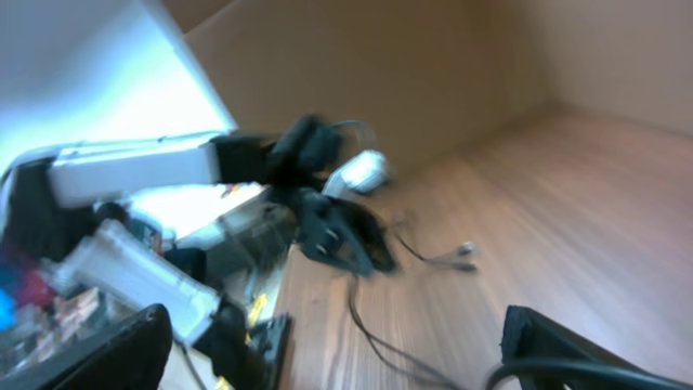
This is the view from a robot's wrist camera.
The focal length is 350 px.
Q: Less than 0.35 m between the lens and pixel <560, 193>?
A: No
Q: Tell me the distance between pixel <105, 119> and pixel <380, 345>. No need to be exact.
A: Looks like 2.55 m.
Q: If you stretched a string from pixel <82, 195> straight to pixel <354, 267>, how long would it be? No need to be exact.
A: Estimated: 0.32 m.
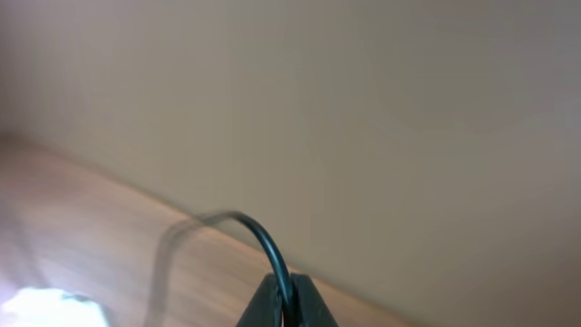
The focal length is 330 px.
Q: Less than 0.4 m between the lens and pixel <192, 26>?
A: No
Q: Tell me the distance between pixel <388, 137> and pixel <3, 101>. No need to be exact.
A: Looks like 0.93 m.
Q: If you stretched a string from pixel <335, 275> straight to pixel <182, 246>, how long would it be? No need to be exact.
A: Estimated: 0.35 m.
